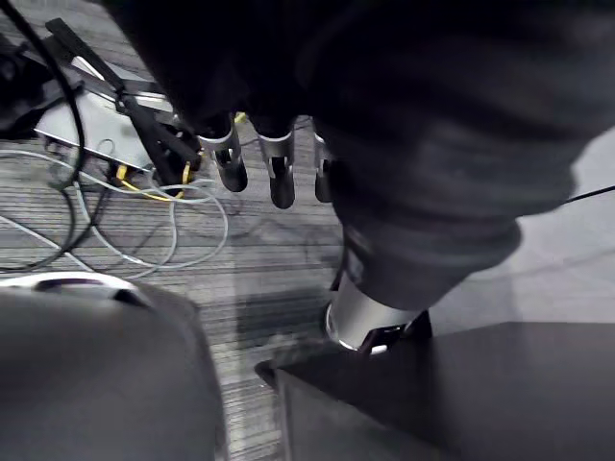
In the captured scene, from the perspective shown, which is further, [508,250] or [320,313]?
[320,313]

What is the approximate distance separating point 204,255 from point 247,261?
3.26 inches

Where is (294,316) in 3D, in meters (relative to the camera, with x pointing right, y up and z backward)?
(-0.045, -0.160, -0.613)

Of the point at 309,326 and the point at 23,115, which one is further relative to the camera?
the point at 309,326

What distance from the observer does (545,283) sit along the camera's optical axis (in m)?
0.516

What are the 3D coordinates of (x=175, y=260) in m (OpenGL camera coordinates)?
(-0.253, -0.036, -0.524)

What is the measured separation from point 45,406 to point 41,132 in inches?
21.89

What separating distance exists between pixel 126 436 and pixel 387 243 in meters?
0.104

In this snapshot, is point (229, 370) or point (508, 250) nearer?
point (508, 250)

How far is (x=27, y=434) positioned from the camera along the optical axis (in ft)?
0.245

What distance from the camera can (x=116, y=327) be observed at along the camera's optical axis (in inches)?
4.78

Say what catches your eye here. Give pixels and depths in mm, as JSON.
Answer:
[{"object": "wood-pattern floor", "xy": [239, 250], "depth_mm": 582}]

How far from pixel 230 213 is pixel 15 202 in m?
0.317

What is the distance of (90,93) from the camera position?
475mm

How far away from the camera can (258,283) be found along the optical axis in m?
0.587

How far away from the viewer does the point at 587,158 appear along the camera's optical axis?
45.4cm

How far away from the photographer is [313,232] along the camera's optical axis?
2.200 ft

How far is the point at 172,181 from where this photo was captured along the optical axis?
20.49 inches
